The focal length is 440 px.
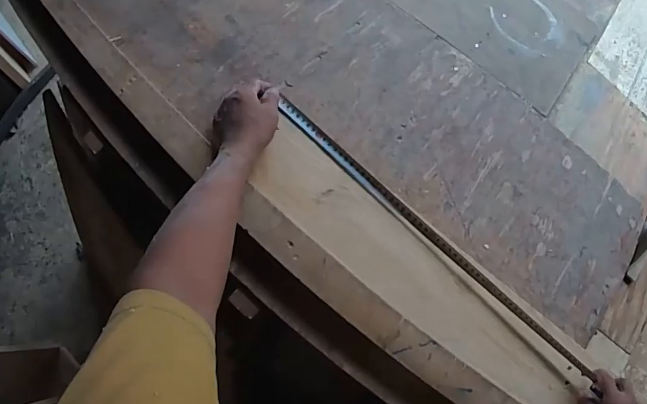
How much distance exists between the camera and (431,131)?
62.7cm

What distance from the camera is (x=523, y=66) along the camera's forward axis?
67.3 centimetres

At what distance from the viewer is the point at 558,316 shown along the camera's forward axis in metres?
0.549

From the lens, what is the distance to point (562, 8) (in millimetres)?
731

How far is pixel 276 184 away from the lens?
1.894ft

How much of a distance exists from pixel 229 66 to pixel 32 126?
1454mm

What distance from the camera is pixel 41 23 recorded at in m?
0.657

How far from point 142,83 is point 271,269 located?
1.088ft

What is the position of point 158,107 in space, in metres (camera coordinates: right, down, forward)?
(-0.237, -0.127, 0.587)

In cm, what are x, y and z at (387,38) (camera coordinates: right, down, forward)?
(10.2, -26.5, 67.5)

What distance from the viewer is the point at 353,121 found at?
2.061 ft

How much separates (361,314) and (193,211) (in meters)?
0.232

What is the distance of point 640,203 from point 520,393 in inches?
15.07

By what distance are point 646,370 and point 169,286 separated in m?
0.697

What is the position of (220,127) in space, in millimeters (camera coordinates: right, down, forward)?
(-136, -96, 562)

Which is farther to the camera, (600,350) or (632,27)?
(632,27)

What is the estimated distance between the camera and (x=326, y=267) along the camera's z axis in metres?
0.532

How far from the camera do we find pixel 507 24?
0.703 meters

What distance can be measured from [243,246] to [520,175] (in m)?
0.412
